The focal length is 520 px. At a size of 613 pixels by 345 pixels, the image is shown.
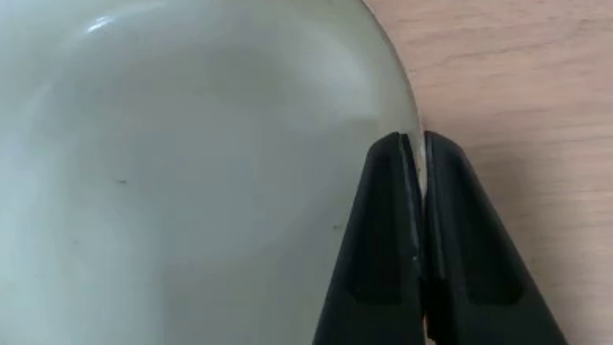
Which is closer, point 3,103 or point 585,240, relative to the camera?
point 585,240

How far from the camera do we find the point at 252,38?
0.512 feet

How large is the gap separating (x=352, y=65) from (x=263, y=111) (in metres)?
0.031

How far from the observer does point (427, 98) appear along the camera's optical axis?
149mm

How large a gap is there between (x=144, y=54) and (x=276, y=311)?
8.9 cm

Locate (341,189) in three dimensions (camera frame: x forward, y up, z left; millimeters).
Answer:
(146, -5, -10)

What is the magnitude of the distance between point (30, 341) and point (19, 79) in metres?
0.079

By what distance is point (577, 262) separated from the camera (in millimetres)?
125

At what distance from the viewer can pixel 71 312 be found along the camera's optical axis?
16.3 cm

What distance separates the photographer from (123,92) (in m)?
0.169

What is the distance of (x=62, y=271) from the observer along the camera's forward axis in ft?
0.544

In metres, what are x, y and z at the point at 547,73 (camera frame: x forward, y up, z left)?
(0.141, 0.029, -0.071)

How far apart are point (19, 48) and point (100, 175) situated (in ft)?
0.150

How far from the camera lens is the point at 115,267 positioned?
164 mm

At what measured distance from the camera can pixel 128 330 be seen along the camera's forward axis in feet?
0.522

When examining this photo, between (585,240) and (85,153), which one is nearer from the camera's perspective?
(585,240)
